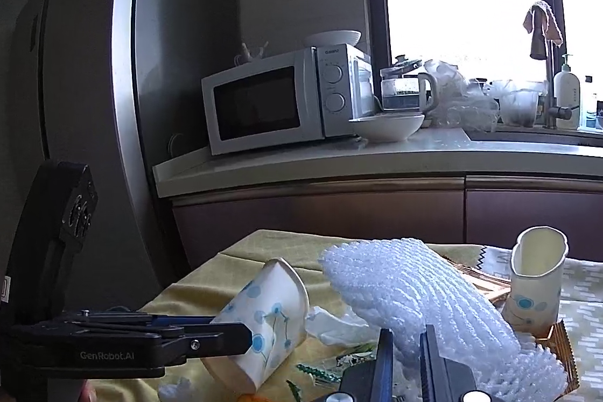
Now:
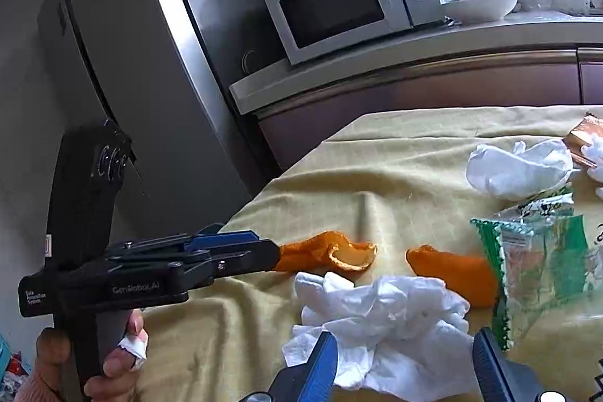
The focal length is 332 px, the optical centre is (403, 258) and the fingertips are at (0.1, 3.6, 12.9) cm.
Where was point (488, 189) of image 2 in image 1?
[321, 340]
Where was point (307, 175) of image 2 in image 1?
[197, 288]
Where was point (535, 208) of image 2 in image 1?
[347, 361]
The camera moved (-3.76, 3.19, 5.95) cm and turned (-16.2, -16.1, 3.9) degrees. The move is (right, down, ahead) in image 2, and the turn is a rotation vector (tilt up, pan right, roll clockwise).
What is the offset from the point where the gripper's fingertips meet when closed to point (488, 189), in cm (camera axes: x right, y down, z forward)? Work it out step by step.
Match in image 1: (321, 340)
Lens distortion: too large to triangulate
Estimated depth ≈ 17.6 cm
Right of the camera ≈ 4.6 cm
Down from the camera ≈ -3.8 cm
Offset = (right, down, depth) − fingertips = (4.6, -3.8, 17.6) − (0.1, 3.6, 12.9) = (4.5, -7.4, 4.7) cm
Is that point where the fingertips would close? no
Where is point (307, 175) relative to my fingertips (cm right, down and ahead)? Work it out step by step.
Match in image 1: (197, 288)
Lens distortion: too large to triangulate
Estimated depth ≈ 32.6 cm
Right of the camera ≈ -10.0 cm
Down from the camera ≈ -8.6 cm
Offset = (right, down, depth) − fingertips = (-10.0, -8.6, 32.6) − (0.1, 3.6, 12.9) = (-10.1, -12.2, 19.7) cm
Is that point where the fingertips would close? no
